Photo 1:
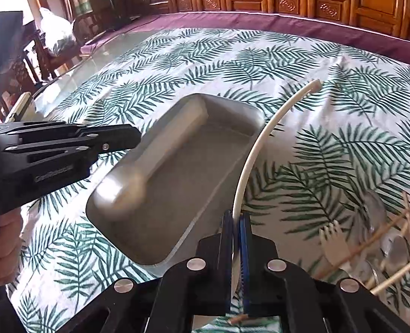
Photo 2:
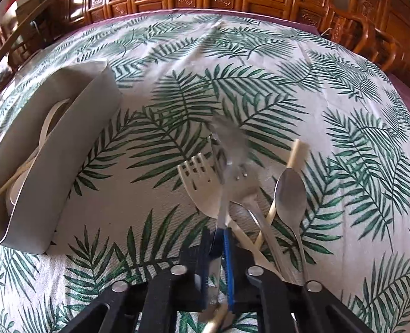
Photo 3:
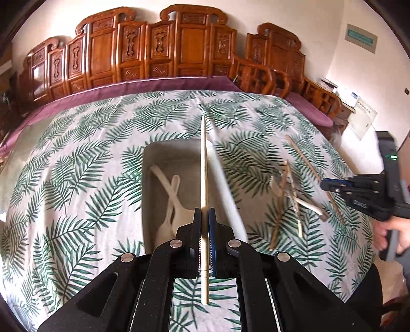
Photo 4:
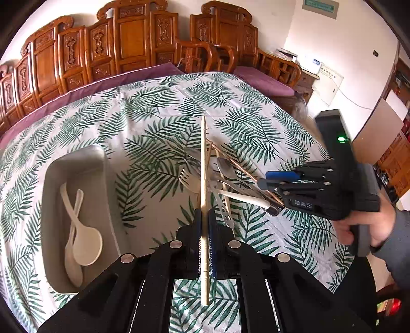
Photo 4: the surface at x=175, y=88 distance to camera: 451 millimetres
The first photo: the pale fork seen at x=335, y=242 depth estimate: 193 millimetres
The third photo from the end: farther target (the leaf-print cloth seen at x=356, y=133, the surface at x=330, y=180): The leaf-print cloth seen at x=356, y=133
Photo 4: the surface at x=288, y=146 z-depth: 349 millimetres
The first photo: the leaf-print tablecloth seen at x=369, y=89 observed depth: 320 millimetres
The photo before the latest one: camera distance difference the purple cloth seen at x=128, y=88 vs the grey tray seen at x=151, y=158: 538 millimetres
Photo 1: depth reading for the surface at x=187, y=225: 243 millimetres
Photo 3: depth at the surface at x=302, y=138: 452 millimetres
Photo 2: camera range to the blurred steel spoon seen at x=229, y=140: 165 millimetres
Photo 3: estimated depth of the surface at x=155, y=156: 276 millimetres
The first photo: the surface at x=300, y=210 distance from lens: 224 millimetres
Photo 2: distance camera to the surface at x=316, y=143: 168 millimetres
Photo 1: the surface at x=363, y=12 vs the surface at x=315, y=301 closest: The surface at x=315, y=301
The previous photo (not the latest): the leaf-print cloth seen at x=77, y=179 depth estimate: 250 millimetres
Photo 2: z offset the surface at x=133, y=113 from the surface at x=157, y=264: 73 millimetres
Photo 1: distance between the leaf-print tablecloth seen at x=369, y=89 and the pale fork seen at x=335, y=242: 298 millimetres
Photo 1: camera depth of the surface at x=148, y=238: 243 millimetres
